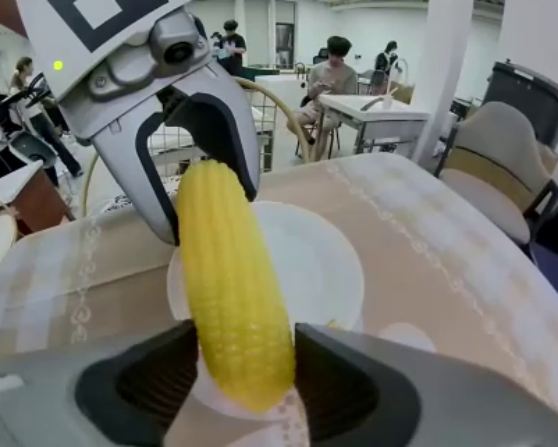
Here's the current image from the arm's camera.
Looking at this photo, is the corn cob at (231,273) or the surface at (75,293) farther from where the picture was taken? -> the surface at (75,293)
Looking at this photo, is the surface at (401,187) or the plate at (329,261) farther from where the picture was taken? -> the surface at (401,187)
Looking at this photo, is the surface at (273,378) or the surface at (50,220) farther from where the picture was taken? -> the surface at (50,220)
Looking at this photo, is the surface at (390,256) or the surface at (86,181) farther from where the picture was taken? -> the surface at (86,181)
